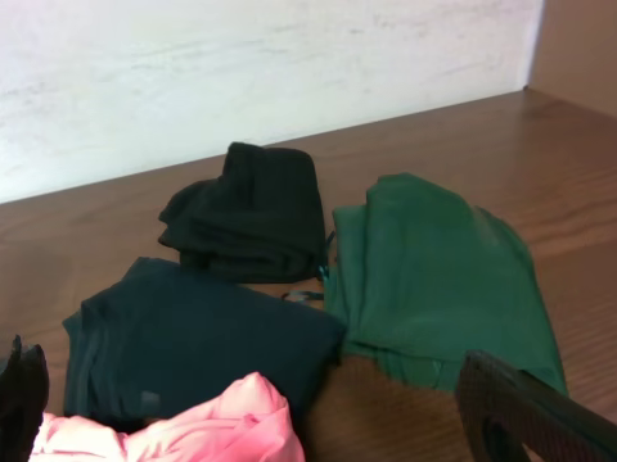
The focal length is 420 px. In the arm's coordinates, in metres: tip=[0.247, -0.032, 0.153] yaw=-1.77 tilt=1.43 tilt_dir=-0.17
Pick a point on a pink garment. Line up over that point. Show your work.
Pink garment: pixel (235, 427)
Where the gripper would land: below the image
Error right in the image ~ -0.031 m
Error up in the image ~ 0.060 m
Image right, in the arm's axes = (cos(yaw), sin(yaw)) = (cos(-1.77), sin(-1.77)) = (-0.198, -0.980)
Image up, in the arm's axes = (-sin(yaw), cos(yaw)) = (0.980, -0.198)
Move = error right * image right + error up * image up = -0.031 * (-0.198, -0.980) + 0.060 * (0.980, -0.198) = (0.065, 0.019) m
New position = tip + move = (0.247, -0.032) + (0.065, 0.019) = (0.312, -0.013) m
Distance to move = sqrt(0.065**2 + 0.019**2) = 0.068 m
Lined up already (within 0.02 m)? 0.068 >= 0.02, so no
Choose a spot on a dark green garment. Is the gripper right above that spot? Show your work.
Dark green garment: pixel (432, 294)
Where the gripper would land: below the image
Error right in the image ~ 0.092 m
Error up in the image ~ 0.139 m
Image right, in the arm's axes = (cos(yaw), sin(yaw)) = (cos(-1.77), sin(-1.77)) = (-0.198, -0.980)
Image up, in the arm's axes = (-sin(yaw), cos(yaw)) = (0.980, -0.198)
Move = error right * image right + error up * image up = 0.092 * (-0.198, -0.980) + 0.139 * (0.980, -0.198) = (0.118, -0.118) m
New position = tip + move = (0.247, -0.032) + (0.118, -0.118) = (0.365, -0.150) m
Distance to move = sqrt(0.118**2 + (-0.118)**2) = 0.167 m
Lined up (within 0.02 m)? 0.167 >= 0.02, so no
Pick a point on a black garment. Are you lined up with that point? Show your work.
Black garment: pixel (244, 231)
Where the gripper would land: below the image
Error right in the image ~ -0.028 m
Error up in the image ~ 0.227 m
Image right, in the arm's axes = (cos(yaw), sin(yaw)) = (cos(-1.77), sin(-1.77)) = (-0.198, -0.980)
Image up, in the arm's axes = (-sin(yaw), cos(yaw)) = (0.980, -0.198)
Move = error right * image right + error up * image up = -0.028 * (-0.198, -0.980) + 0.227 * (0.980, -0.198) = (0.228, -0.018) m
New position = tip + move = (0.247, -0.032) + (0.228, -0.018) = (0.475, -0.050) m
Distance to move = sqrt(0.228**2 + (-0.018)**2) = 0.229 m
Lined up (within 0.02 m)? 0.229 >= 0.02, so no
